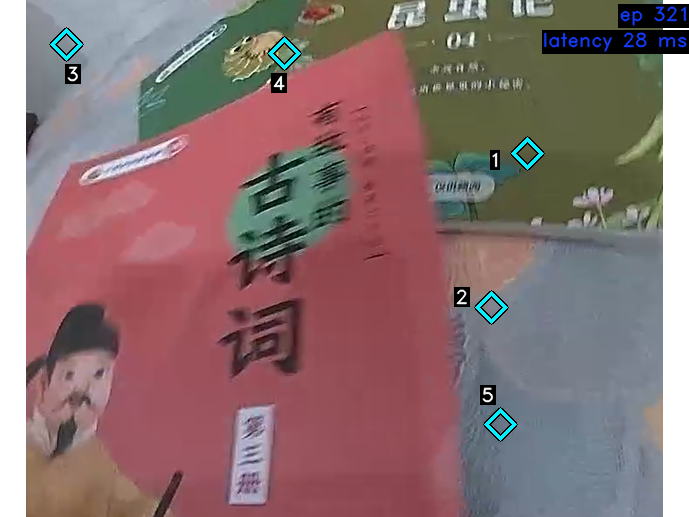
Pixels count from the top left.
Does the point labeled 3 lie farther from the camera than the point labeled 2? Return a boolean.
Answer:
true
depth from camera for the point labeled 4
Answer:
0.250 m
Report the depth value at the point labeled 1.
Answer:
0.148 m
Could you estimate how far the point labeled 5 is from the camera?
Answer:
0.121 m
